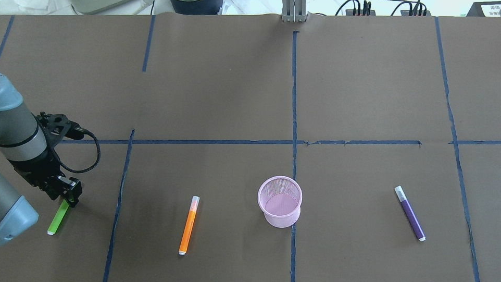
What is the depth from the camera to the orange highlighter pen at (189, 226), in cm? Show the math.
Opposite edges: (181, 255), (197, 196)
Actual size ≈ 13.6 cm
Size in pixels = √((197 − 181)² + (255 − 196)²) = 61 px
Focal length ≈ 360 px
Distance from the camera = focal length × actual size / size in pixels = 360 × 13.6 / 61 = 80.3 cm
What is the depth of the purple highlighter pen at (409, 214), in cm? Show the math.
Opposite edges: (396, 186), (422, 241)
Actual size ≈ 13.6 cm
Size in pixels = √((422 − 396)² + (241 − 186)²) = 61 px
Distance from the camera = focal length × actual size / size in pixels = 360 × 13.6 / 61 = 80.3 cm
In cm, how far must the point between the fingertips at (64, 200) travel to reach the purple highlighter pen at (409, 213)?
78.6
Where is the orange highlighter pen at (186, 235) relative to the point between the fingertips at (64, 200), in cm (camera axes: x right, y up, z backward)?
28.7, -7.6, 2.8
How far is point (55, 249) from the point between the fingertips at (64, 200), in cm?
11.1
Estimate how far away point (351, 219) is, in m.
0.829
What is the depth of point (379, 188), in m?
0.858
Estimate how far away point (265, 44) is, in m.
1.000
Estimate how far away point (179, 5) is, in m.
1.111
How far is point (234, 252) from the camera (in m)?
0.801
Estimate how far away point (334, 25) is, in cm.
102.8
